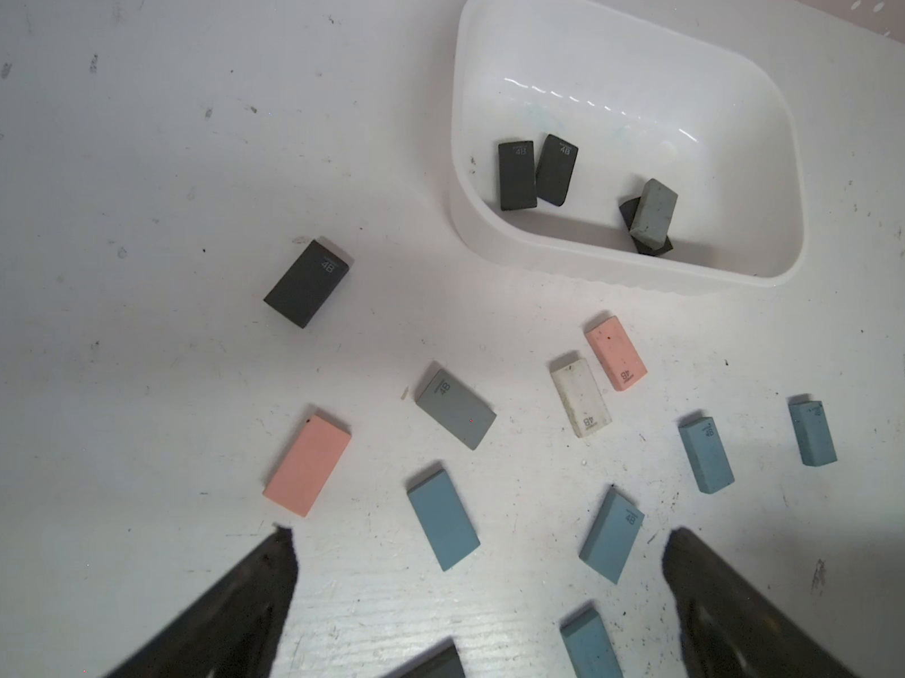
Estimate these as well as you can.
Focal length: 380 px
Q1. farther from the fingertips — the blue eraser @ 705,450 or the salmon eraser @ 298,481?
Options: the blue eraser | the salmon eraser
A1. the blue eraser

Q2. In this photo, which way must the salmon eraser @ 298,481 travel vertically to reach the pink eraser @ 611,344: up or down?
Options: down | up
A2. up

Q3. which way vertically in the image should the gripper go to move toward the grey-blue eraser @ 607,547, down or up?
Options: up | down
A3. down

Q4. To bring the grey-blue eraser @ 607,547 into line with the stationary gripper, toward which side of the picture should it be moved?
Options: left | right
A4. left

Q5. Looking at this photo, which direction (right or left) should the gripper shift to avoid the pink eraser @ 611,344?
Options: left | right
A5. left

